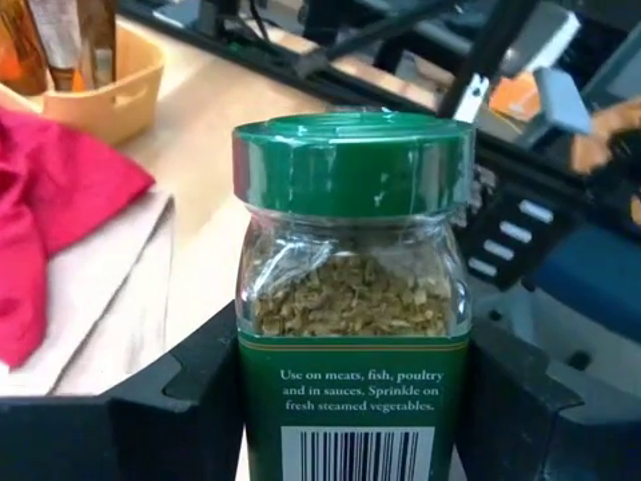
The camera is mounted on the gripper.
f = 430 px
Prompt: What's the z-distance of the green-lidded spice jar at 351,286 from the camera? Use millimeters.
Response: 72

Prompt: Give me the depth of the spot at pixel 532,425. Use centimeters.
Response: 6.3

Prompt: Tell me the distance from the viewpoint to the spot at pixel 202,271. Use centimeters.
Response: 36.6

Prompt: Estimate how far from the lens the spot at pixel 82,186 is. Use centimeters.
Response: 35.1

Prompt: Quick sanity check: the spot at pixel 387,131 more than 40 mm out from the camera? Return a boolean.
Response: True

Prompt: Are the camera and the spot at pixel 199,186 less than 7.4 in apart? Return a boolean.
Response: False

